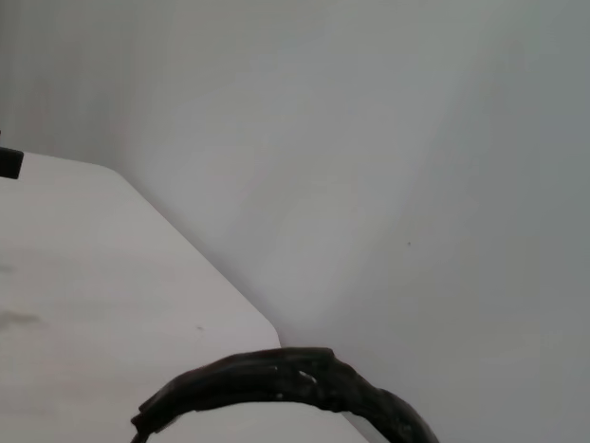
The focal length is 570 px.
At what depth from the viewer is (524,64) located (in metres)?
0.432

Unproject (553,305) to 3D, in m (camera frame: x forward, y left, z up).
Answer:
(0.412, -0.185, -0.060)

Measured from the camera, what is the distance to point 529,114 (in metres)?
0.428

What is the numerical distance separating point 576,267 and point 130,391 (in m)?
0.322

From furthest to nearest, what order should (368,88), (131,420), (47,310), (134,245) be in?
1. (134,245)
2. (368,88)
3. (47,310)
4. (131,420)

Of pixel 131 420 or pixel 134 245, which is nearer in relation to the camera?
pixel 131 420

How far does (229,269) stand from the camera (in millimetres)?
641

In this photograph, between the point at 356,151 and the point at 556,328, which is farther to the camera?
the point at 356,151

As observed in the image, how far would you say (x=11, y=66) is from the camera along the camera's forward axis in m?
1.054

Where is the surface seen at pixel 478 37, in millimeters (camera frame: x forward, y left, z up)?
(457, -145, 146)

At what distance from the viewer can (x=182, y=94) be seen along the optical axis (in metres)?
0.713

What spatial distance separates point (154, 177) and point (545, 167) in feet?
1.624

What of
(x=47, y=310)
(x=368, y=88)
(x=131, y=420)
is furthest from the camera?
(x=368, y=88)

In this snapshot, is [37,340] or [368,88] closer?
[37,340]

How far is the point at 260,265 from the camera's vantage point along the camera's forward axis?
60.9cm

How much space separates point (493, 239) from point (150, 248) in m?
0.361

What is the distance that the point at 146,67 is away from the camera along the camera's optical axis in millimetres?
769

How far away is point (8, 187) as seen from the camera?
24.71 inches

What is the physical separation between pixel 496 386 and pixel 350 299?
0.147 m

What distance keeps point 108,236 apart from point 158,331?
0.562 feet

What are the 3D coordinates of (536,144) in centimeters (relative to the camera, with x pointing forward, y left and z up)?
(42.4, -17.8, 5.7)

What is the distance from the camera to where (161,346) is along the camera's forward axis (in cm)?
46.6

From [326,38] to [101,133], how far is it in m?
0.422
